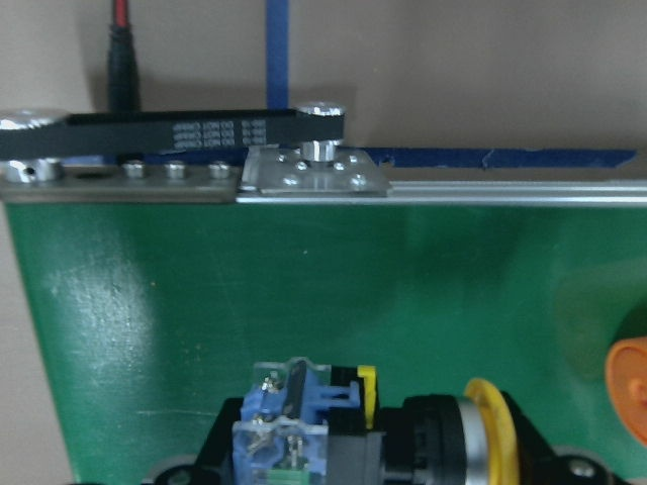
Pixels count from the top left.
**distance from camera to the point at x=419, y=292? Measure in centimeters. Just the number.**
18.5

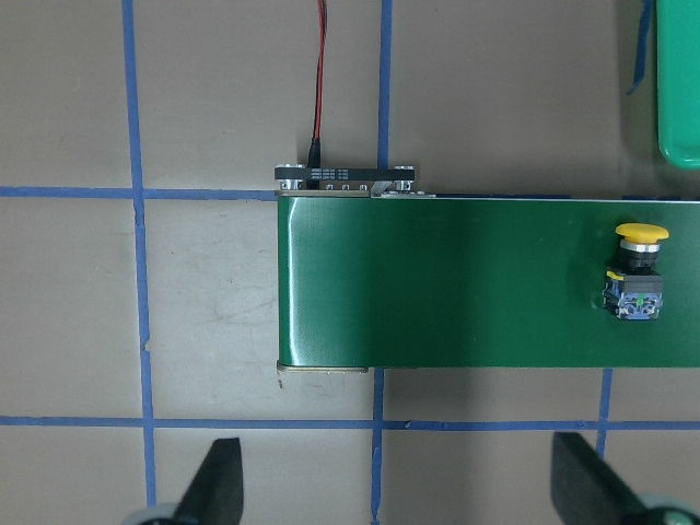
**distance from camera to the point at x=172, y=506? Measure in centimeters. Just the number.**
54.5

